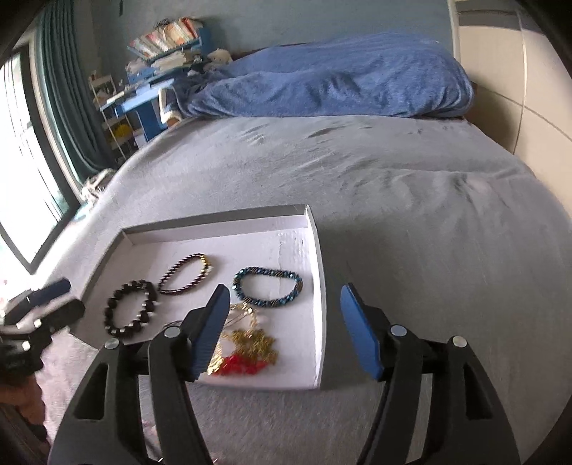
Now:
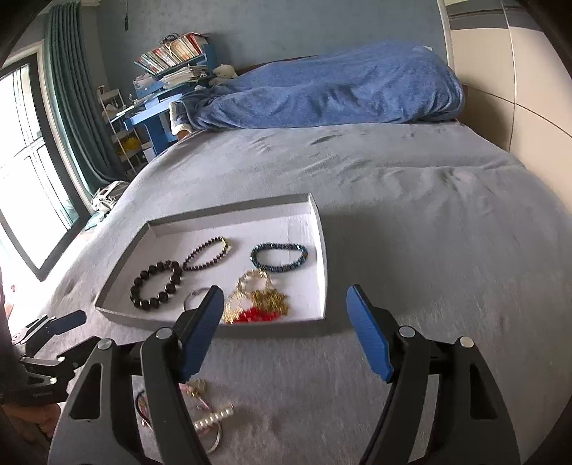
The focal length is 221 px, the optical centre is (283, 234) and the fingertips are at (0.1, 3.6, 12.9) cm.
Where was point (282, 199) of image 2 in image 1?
[274, 210]
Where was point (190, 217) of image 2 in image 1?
[167, 227]
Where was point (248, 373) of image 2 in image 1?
[231, 428]
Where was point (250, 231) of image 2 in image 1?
[234, 247]
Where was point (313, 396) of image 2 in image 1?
[304, 456]
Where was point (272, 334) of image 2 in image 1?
[258, 387]
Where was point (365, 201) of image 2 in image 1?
[372, 213]
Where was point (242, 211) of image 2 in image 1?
[226, 222]
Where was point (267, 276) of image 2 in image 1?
[253, 311]
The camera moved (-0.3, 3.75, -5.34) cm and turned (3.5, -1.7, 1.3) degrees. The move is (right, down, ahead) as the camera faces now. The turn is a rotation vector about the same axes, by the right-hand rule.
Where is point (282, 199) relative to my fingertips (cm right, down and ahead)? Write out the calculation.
In image 1: (274, 210)
Lens distortion: small
Without the rotation = (274, 210) rotated by (-3.5, 1.7, -1.3) degrees = (280, 224)
Parallax in y = 224 - 199 = 25 px
Pixels from centre = 224 - 234 = -10 px
Depth = (focal length · move down - pixels from centre · move ahead) / parallax = (221 · 3.75 - (-10) · (-5.34)) / 25 = (828.75 - 53.4) / 25 = 775.35 / 25 = 31.0 cm
Right of the camera ≈ 0.0 cm
Down from the camera ≈ -5.0 cm
Offset = (right, down, depth) - fingertips = (0.0, -5.0, 31.0) - (0.1, 3.6, 12.9) = (-0.1, -8.6, 18.1) cm
Would the fingertips close on that exact spot? no
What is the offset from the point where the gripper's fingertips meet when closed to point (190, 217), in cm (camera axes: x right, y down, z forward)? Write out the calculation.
In image 1: (167, 227)
Lens distortion: significant, but it mostly cancels in the depth
Without the rotation = (167, 227) rotated by (-3.5, 1.7, -1.3) degrees = (175, 243)
Parallax in y = 243 - 217 = 26 px
Pixels from centre = 243 - 234 = 9 px
Depth = (focal length · move down - pixels from centre · move ahead) / parallax = (221 · 3.75 - 9 · (-5.34)) / 26 = (828.75 - (-48.06)) / 26 = 876.81 / 26 = 33.7 cm
Right of the camera ≈ -15.1 cm
Down from the camera ≈ -2.8 cm
Offset = (right, down, depth) - fingertips = (-15.1, -2.8, 33.7) - (0.1, 3.6, 12.9) = (-15.2, -6.4, 20.8) cm
Would the fingertips close on that exact spot? no
